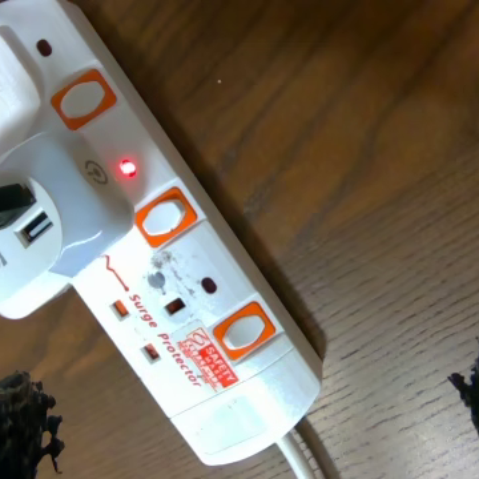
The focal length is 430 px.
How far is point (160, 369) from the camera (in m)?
0.176
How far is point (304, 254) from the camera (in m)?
0.178
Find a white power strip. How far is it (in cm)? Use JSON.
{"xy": [124, 234], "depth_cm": 15.2}
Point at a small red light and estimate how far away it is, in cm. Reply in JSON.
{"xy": [127, 165], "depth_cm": 16.3}
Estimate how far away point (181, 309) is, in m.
0.168
